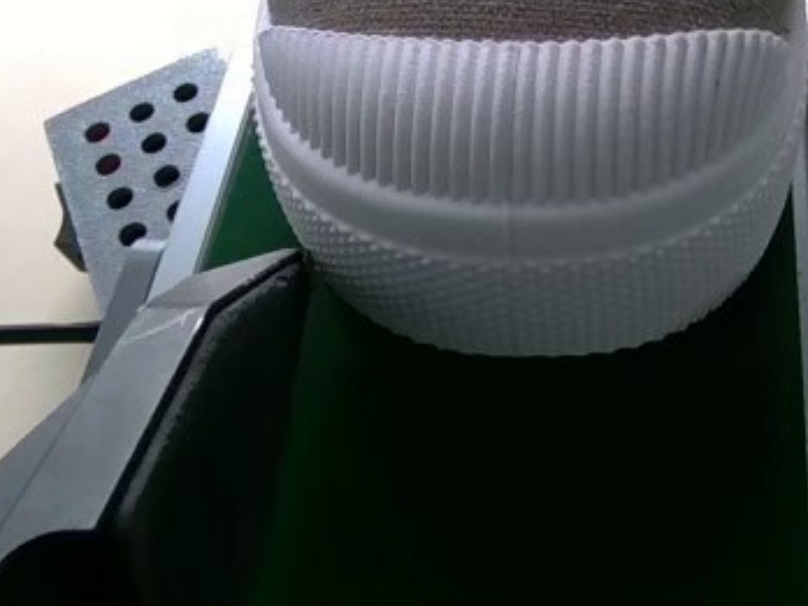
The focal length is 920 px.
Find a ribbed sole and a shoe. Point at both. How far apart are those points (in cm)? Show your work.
Ribbed sole: pixel (502, 198), depth: about 8.0 cm
Shoe: pixel (532, 73), depth: about 7.8 cm
Gap in the image plane: about 1.1 cm
Depth gap = 8.0 - 7.8 = 0.2 cm
Straight-line distance = sqrt(gap in the image plane^2 + depth gap^2) = sqrt(1.1^2 + 0.2^2) = 1.1 cm
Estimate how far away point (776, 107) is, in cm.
8.5
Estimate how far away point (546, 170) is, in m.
0.078
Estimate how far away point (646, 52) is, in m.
0.077
